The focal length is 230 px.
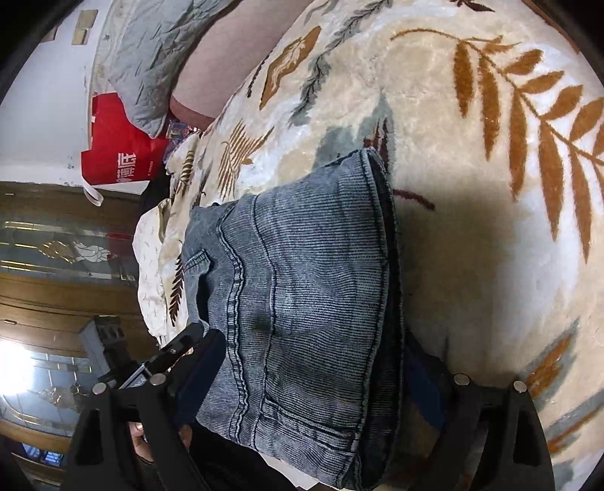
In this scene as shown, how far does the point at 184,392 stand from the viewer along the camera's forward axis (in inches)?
2.60

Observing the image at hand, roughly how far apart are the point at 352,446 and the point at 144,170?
0.98 meters

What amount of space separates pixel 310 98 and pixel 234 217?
0.491 ft

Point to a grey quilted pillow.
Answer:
[151,57]

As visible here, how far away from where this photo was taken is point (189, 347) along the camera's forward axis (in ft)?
0.66

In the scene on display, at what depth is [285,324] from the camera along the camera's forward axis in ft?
0.41

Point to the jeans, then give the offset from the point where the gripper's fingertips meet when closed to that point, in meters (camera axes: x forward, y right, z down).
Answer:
(302,302), offset (-0.010, -0.003, -0.017)

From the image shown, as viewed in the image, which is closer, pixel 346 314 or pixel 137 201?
pixel 346 314

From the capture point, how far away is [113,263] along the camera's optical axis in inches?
39.66

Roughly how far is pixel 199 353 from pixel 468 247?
0.403ft

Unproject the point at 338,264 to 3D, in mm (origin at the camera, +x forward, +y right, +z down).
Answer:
(104, 15, 0)

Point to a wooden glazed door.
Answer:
(45, 264)

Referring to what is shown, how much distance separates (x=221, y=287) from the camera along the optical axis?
16.6 centimetres

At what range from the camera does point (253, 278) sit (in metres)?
0.14

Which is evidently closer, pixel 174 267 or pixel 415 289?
pixel 415 289

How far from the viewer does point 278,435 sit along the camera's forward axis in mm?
110

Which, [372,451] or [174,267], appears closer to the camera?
[372,451]

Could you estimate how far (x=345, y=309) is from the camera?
103 mm

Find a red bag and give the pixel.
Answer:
(117, 151)

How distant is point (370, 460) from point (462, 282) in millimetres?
97

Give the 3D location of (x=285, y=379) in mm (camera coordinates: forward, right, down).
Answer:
(116, -11, 62)
